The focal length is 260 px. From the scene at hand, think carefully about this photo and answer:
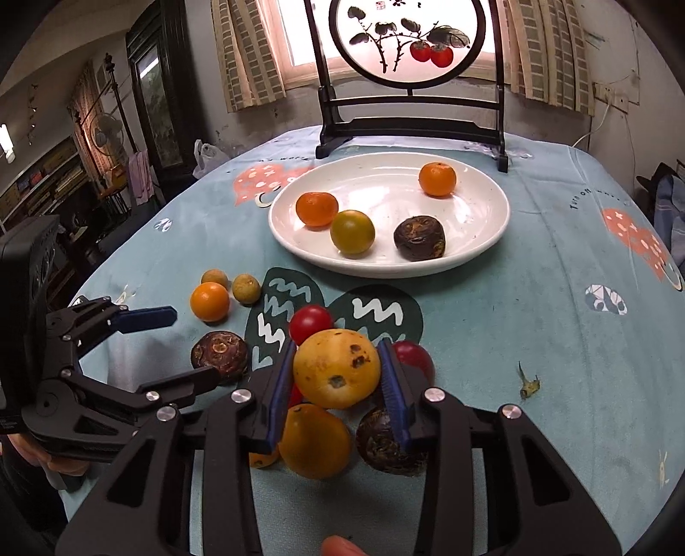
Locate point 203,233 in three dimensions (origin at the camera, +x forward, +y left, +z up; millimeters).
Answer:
(330, 191, 65)

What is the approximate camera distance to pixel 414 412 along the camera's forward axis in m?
0.073

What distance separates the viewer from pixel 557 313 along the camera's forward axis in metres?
0.154

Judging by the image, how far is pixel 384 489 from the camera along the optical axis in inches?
4.14

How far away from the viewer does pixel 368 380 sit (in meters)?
0.102

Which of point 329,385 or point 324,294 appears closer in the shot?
point 329,385

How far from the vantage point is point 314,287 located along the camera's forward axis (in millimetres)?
223

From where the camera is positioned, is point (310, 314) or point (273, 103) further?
point (273, 103)

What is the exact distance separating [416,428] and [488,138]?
1.647 ft

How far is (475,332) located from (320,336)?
0.117m

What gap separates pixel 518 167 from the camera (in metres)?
0.339

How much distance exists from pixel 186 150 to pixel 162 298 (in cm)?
146.8

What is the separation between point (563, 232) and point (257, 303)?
326 millimetres

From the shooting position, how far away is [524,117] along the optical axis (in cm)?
69.3

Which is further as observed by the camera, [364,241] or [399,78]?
[399,78]

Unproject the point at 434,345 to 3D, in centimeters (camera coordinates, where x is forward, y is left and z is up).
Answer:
(16.5, -6.4, -4.4)

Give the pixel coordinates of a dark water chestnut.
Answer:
(387, 442)

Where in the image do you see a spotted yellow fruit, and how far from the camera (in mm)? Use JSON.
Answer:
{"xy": [336, 368], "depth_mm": 99}

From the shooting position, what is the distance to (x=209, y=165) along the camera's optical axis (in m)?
1.060
